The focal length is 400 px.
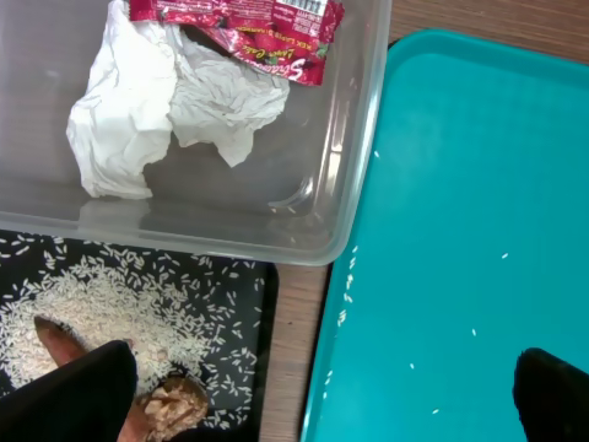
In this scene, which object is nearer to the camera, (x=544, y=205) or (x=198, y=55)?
(x=198, y=55)

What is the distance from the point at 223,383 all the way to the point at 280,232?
0.145 m

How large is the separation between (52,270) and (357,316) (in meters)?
0.250

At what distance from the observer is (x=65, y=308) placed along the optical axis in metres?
0.333

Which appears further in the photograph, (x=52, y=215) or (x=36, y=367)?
(x=36, y=367)

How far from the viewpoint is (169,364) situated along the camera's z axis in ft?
1.130

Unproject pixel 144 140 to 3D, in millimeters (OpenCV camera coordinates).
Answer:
(-107, -57, 294)

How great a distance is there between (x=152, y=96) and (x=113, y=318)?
0.596 ft

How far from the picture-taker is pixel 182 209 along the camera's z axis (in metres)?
0.318

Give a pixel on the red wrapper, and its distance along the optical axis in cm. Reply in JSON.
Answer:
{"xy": [253, 26], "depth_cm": 27.6}

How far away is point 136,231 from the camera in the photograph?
0.746 feet

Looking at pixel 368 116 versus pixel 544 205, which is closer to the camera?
pixel 368 116

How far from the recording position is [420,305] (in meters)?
0.343

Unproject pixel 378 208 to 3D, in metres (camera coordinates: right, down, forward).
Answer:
(0.071, -0.011, 0.329)

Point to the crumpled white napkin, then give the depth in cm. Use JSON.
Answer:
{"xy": [142, 112], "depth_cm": 28.0}

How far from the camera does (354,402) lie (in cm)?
35.7

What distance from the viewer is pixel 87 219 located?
0.232m

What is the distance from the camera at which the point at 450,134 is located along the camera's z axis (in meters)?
0.320

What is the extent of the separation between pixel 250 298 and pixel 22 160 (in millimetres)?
202
